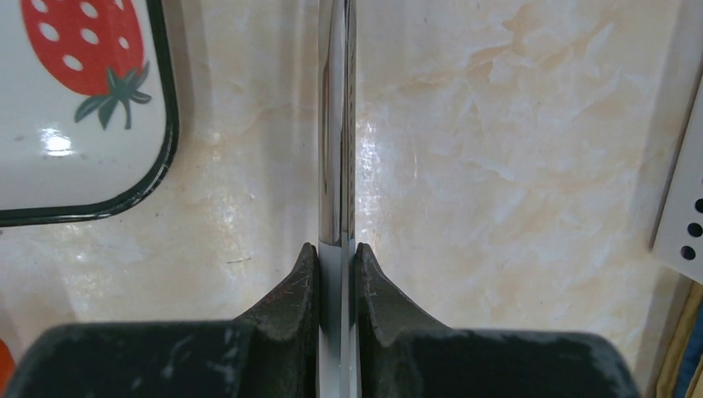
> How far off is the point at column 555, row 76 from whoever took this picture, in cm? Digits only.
18.5
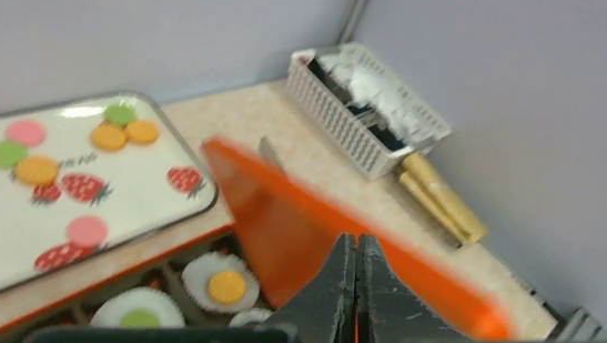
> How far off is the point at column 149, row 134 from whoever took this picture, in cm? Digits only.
78.4
